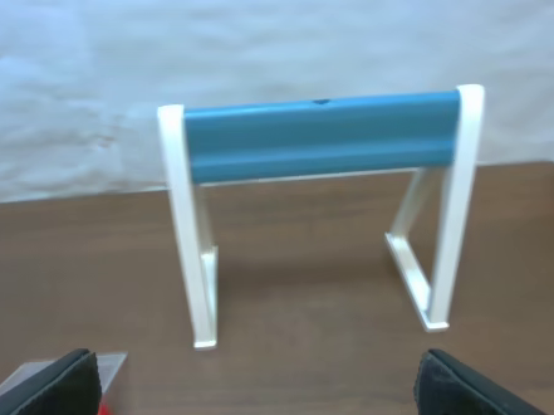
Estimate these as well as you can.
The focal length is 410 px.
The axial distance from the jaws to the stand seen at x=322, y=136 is 31.4 centimetres.
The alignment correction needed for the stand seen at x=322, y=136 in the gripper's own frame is 5.6 centimetres to the right and 3.4 centimetres down.
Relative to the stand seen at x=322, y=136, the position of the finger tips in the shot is lower.
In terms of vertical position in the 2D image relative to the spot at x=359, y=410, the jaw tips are further up.
